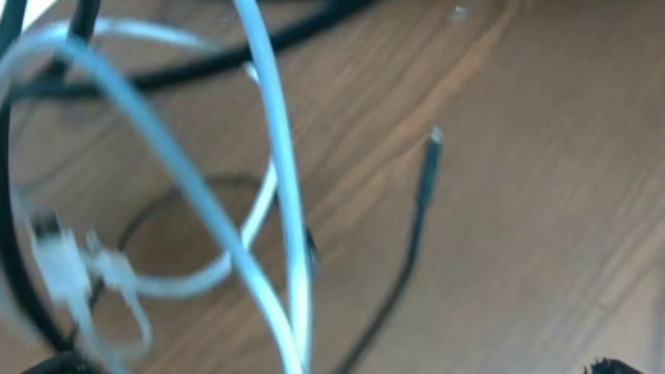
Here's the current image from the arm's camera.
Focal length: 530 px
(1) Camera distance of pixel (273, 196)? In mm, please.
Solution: 397 millimeters or so.
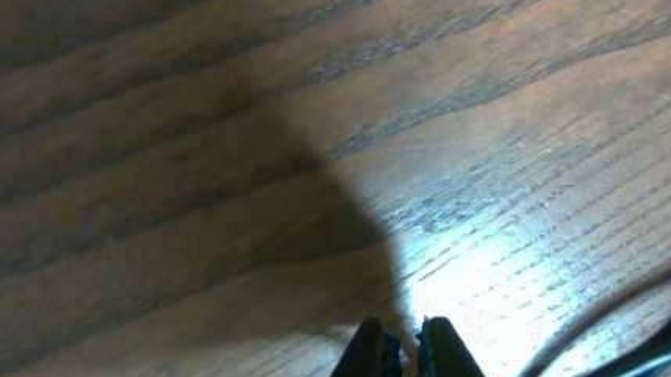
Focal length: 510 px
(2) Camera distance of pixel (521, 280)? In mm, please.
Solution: 109 millimeters or so.
